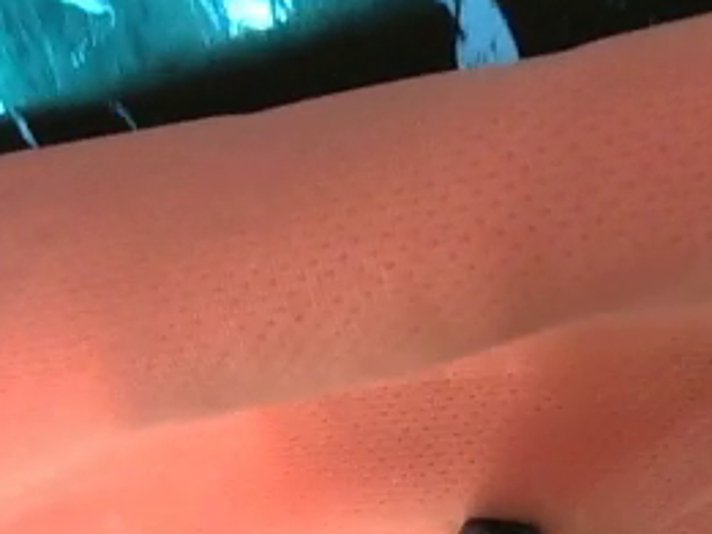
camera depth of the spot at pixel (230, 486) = 14.2 centimetres
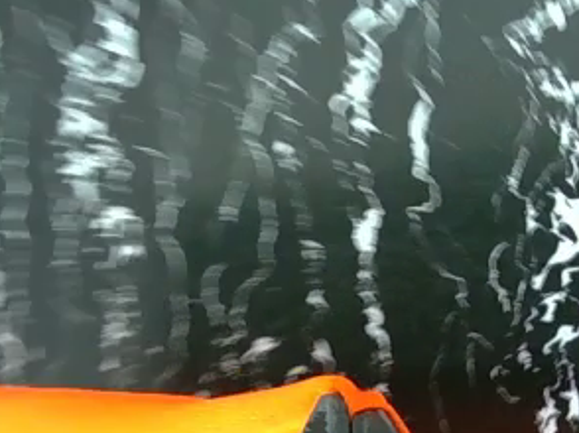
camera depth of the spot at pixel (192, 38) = 57.4 centimetres
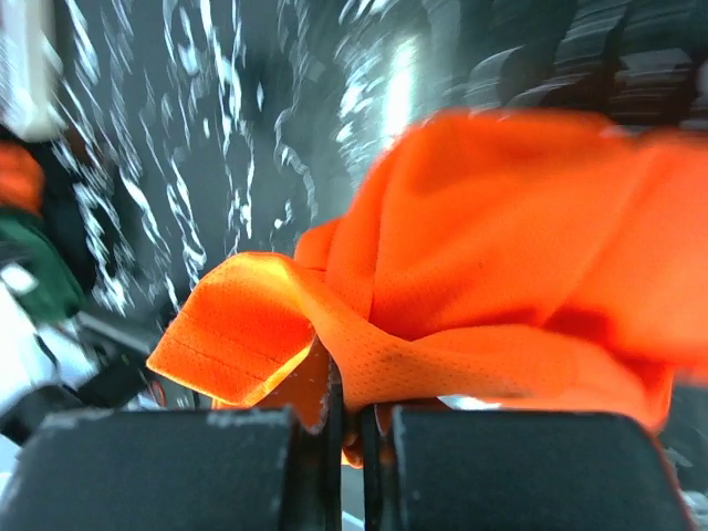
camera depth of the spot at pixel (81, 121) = 38.6 centimetres
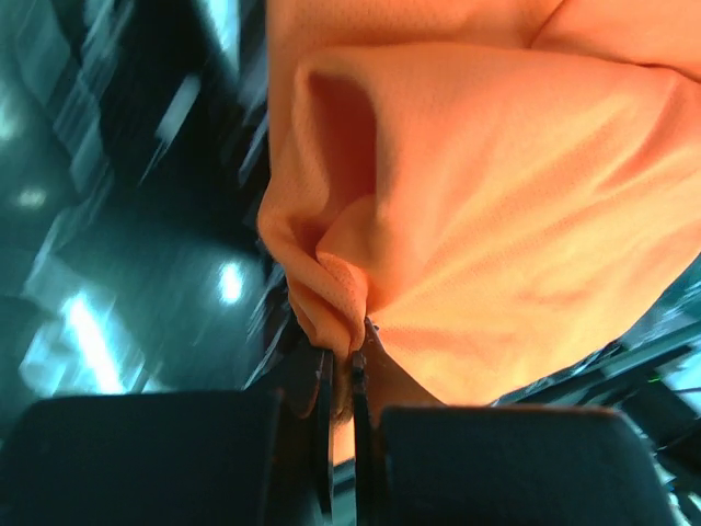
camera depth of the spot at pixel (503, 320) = 18.9 centimetres
